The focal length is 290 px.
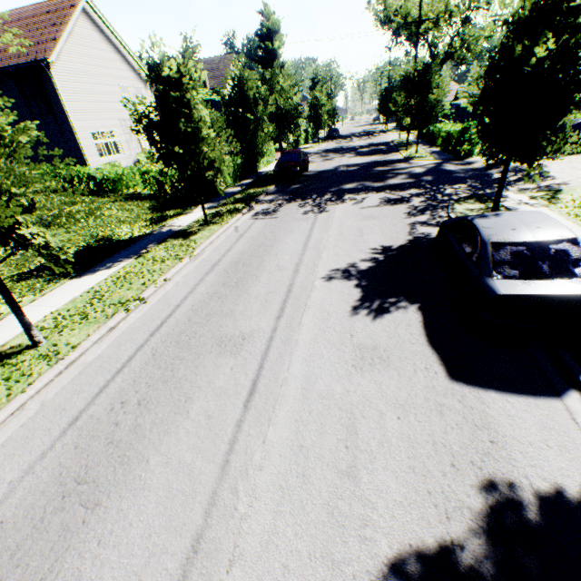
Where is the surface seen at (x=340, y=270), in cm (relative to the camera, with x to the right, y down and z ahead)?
(141, -57, 815)

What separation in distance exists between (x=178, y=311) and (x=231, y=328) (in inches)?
66.3

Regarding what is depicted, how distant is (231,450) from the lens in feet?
13.0

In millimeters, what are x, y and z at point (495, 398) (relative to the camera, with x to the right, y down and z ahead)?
(3003, 1578, 4262)

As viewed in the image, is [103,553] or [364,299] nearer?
[103,553]

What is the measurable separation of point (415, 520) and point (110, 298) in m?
8.10

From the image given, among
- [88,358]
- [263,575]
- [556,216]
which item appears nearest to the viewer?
[263,575]

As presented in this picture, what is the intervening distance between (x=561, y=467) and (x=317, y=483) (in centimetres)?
286

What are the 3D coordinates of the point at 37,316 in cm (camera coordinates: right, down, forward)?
(-642, 66, 738)

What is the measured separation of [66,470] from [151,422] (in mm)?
1115

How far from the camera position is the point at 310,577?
2787mm

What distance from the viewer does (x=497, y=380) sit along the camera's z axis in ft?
14.8

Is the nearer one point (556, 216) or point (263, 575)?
point (263, 575)

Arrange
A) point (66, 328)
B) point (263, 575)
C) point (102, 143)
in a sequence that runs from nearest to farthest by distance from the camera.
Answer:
point (263, 575)
point (66, 328)
point (102, 143)

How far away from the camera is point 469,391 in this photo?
439 cm

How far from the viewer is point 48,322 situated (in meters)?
6.97

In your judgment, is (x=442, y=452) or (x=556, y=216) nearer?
(x=442, y=452)

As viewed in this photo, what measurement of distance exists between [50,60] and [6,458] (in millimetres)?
24878

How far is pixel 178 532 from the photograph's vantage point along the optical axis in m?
3.21

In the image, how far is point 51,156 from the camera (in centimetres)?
2231

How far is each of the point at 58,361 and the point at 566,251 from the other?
9.40 metres

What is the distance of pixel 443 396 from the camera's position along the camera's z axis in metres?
4.37

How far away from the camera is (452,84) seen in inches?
2997
